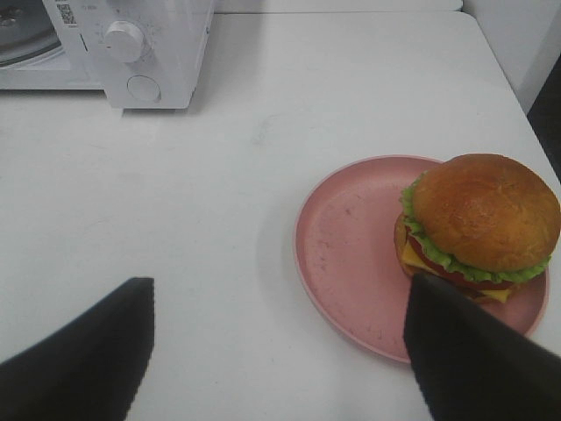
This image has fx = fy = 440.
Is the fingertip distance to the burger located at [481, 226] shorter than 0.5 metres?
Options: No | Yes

Yes

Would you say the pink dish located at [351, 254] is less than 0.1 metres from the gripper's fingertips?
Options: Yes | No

No

